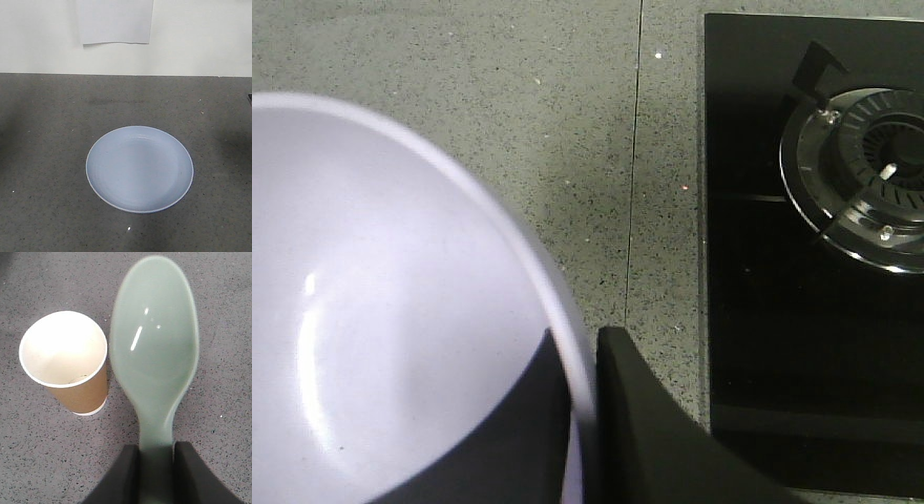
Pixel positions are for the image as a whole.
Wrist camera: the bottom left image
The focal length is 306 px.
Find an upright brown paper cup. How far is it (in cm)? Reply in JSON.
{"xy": [68, 362], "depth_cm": 38.5}
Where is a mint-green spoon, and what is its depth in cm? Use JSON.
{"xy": [154, 353], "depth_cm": 12.9}
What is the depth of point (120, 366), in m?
0.13
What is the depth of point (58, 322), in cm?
33.9
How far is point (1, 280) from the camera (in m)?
0.52
